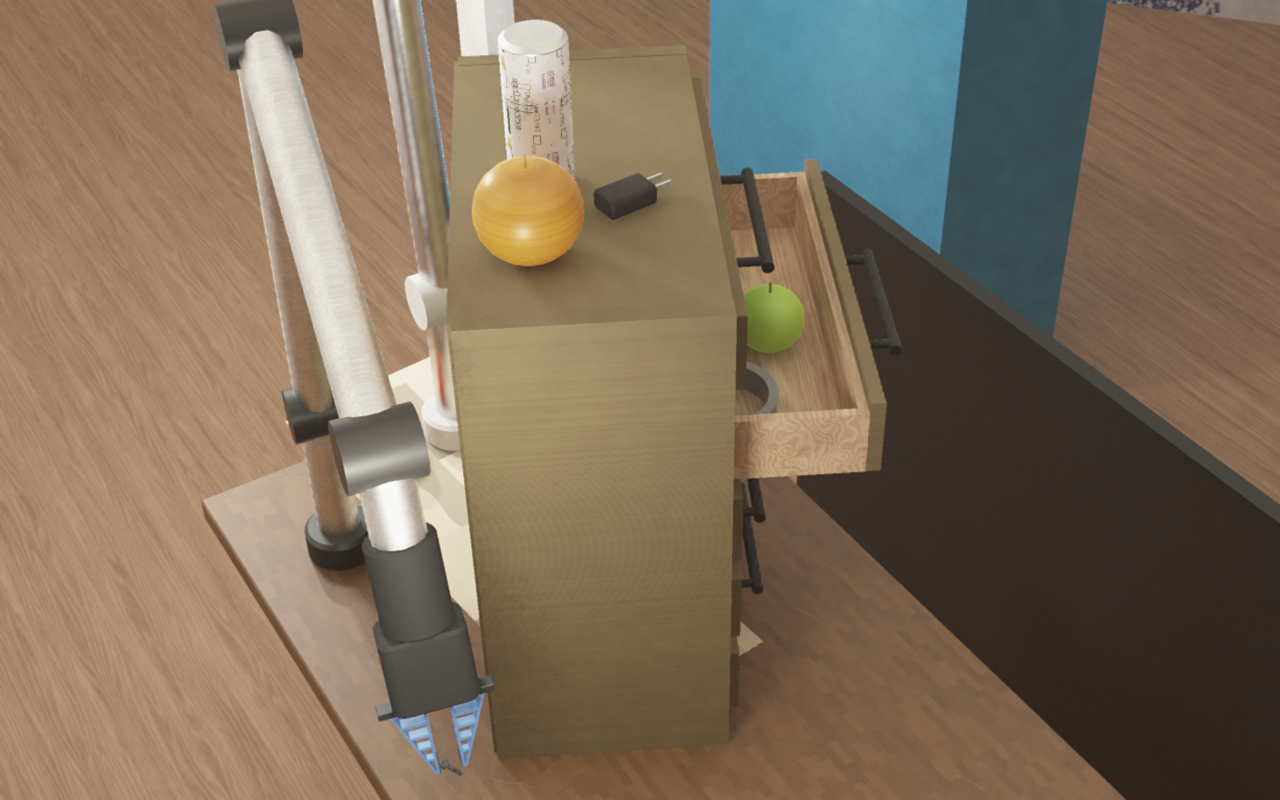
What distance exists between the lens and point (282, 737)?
2.43 meters

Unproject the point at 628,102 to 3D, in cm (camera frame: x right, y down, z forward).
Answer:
(-1.0, -25.7, 149.9)

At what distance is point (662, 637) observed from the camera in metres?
1.46

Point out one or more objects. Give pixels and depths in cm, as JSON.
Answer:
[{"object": "can", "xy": [537, 92], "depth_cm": 131.6}]

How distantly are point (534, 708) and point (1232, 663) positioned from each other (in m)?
0.71

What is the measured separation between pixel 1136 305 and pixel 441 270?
1819 mm

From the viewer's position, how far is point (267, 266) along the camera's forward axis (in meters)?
3.34

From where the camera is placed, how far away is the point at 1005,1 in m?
2.51

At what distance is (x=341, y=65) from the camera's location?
3.96 metres

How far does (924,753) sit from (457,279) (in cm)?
61.3

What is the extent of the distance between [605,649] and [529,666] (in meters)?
0.07

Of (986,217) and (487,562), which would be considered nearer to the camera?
(487,562)

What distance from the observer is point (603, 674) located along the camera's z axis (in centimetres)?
148.5

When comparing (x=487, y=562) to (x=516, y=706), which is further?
(x=516, y=706)

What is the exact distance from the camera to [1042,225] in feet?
9.33

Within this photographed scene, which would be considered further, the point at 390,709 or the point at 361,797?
the point at 361,797

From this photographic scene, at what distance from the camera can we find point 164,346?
123.88 inches

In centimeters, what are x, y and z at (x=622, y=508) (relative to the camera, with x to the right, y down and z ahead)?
(-1.4, 8.6, 136.6)
